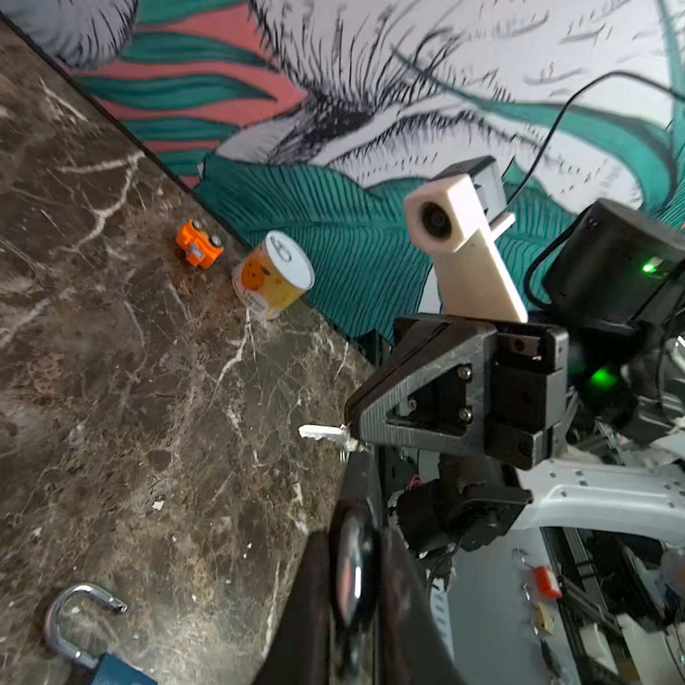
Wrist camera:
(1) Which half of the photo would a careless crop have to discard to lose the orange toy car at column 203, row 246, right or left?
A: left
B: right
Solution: A
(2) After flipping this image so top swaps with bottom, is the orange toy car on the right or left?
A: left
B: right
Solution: A
